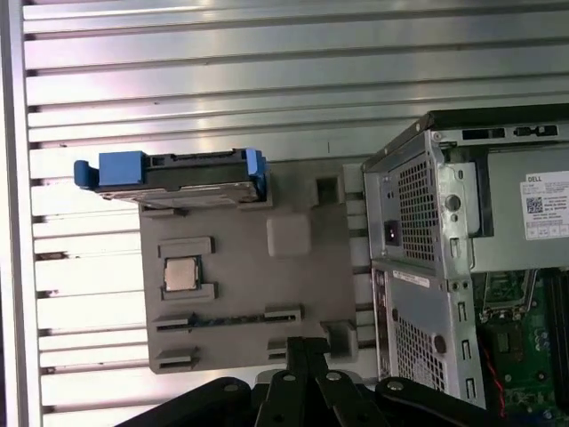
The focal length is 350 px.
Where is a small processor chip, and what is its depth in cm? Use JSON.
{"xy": [181, 273], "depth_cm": 35.7}
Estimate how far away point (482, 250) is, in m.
0.22
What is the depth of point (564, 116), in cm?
21.4
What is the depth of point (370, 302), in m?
0.38
